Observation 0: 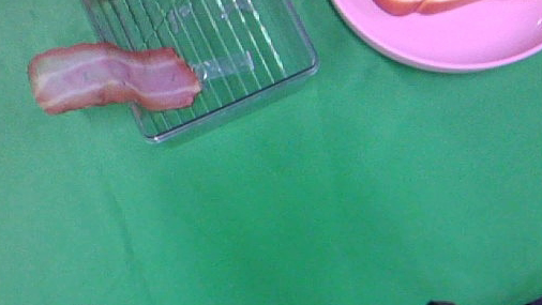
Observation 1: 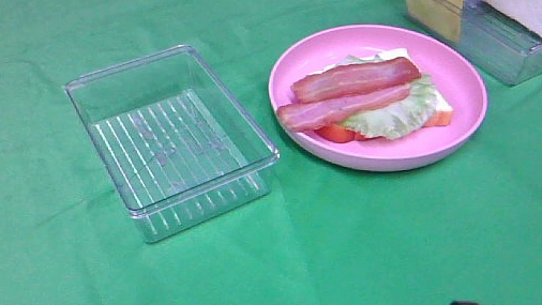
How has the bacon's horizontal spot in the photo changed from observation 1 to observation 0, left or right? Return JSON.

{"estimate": "left"}

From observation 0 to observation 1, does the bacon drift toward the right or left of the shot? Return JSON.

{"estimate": "right"}

